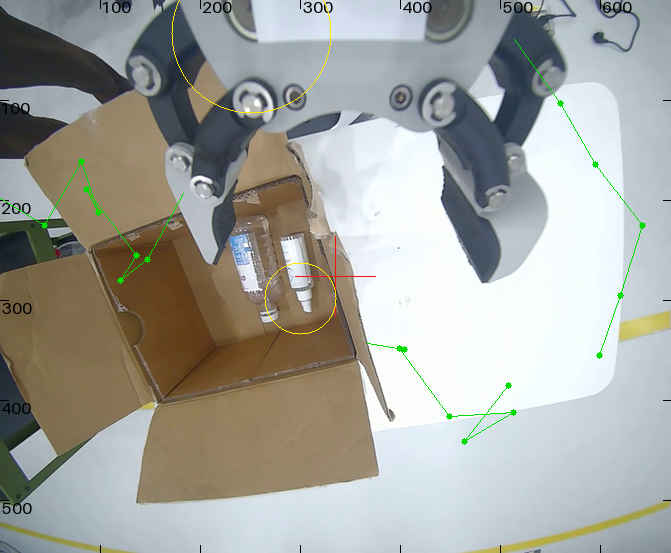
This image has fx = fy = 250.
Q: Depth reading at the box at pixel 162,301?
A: 15.8 inches
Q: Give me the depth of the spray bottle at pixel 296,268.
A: 16.4 inches
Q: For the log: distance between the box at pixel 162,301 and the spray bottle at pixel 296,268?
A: 8.9 inches
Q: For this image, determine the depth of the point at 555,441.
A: 47.6 inches
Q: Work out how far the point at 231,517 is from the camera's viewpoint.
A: 57.1 inches
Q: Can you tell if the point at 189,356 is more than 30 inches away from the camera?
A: no
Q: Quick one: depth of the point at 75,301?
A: 11.5 inches
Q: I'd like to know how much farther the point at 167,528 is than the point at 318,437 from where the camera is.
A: 49.3 inches
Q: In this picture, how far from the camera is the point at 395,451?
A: 50.2 inches
